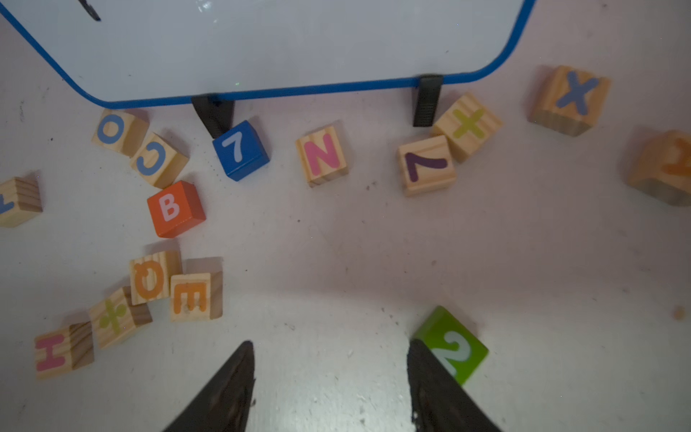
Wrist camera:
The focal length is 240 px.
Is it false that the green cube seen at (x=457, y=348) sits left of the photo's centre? yes
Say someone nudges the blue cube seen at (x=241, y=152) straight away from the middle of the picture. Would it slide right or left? left
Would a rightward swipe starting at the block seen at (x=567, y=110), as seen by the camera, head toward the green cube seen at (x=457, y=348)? no
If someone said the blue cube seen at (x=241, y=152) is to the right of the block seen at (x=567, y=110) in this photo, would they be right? no
